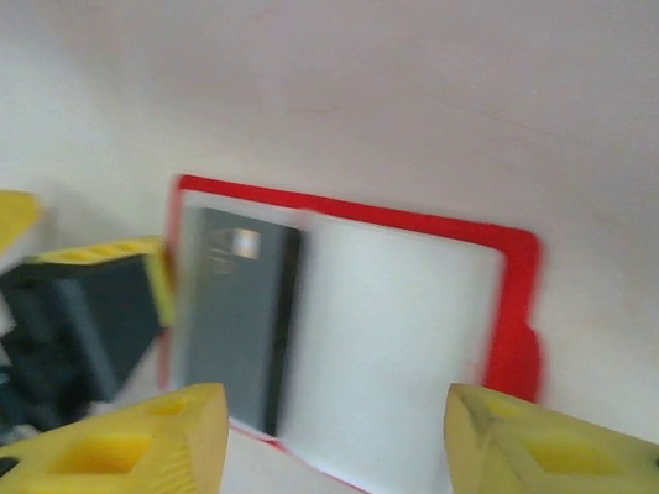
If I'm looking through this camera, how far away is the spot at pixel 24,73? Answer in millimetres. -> approximately 282mm
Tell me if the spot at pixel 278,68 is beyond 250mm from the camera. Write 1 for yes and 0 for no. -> 0
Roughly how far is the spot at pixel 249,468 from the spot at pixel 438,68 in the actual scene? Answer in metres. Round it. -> approximately 0.18m
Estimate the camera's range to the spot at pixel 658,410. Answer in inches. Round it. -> approximately 5in
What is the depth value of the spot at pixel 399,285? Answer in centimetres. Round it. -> approximately 17cm
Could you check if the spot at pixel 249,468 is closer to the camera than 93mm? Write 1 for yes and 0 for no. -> 0
